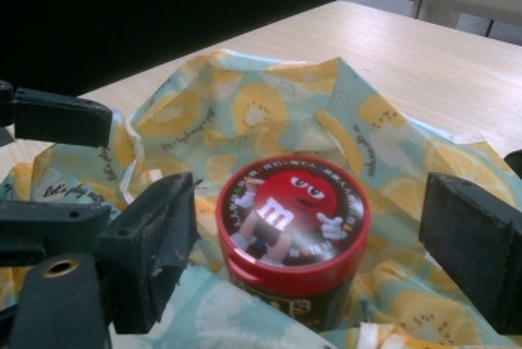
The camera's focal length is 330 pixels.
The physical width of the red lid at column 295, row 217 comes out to 59 millimeters.
